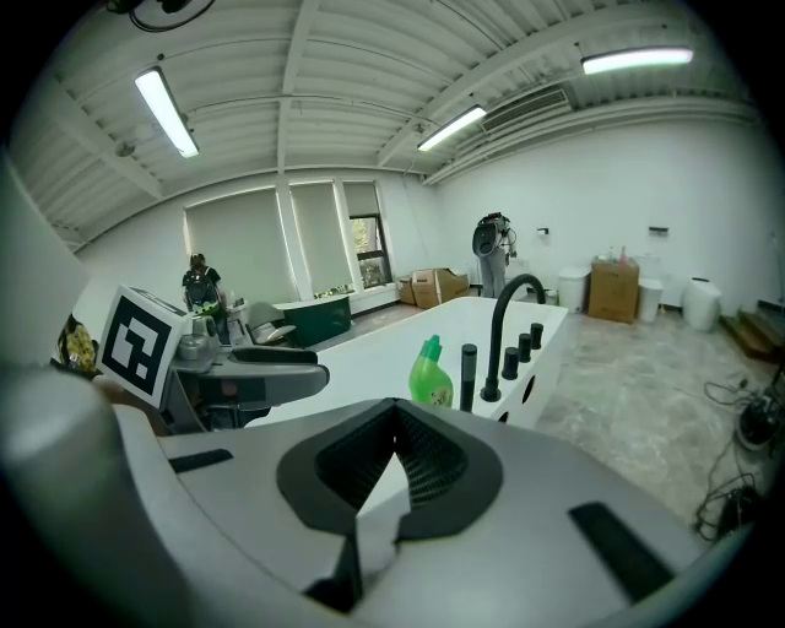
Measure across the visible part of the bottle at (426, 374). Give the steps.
Physical span ~ 5.6 cm
Opposite edges: (409, 379), (444, 370)
Span in the image = sqrt((444 - 409)**2 + (379 - 370)**2) = 36 px
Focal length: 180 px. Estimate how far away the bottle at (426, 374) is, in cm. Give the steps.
Depth = focal length * physical span / span in the image = 180 * 5.6 / 36 = 28.0 cm
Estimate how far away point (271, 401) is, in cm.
11.6
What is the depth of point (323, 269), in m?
3.01
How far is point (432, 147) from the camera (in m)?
2.63
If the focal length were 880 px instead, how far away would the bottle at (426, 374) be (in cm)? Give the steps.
Depth = focal length * physical span / span in the image = 880 * 5.6 / 36 = 136.9 cm
